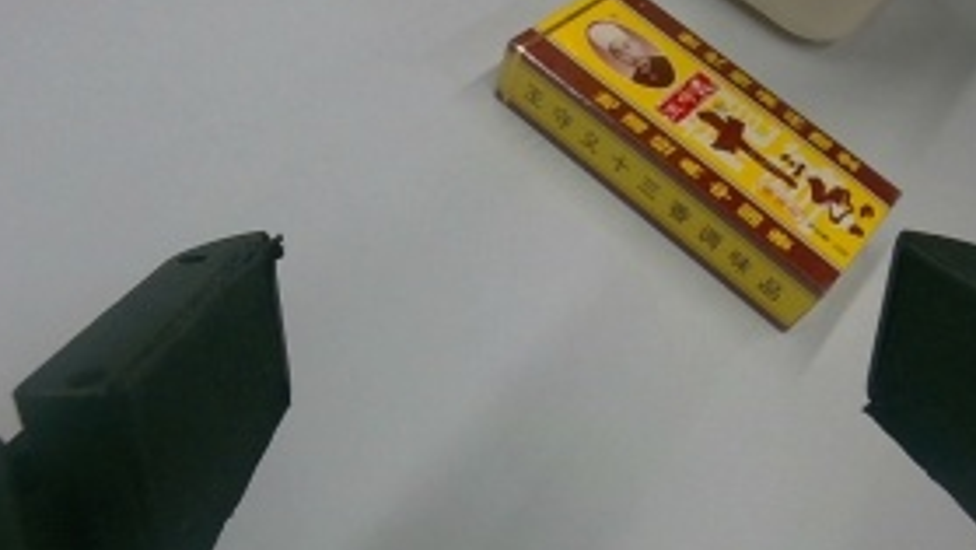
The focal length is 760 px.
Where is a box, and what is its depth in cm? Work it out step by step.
Location: (704, 148)
Edge pixels: (546, 17), (846, 265)
Size in the image = √((846 - 546)² + (265 - 17)²) = 389 px
Physical size ≈ 11.9 cm
Depth = focal length × physical size / size in the image = 760 × 11.9 / 389 = 23.2 cm
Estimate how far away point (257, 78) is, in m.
0.229
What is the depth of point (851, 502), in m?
0.205
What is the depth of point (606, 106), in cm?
22.6
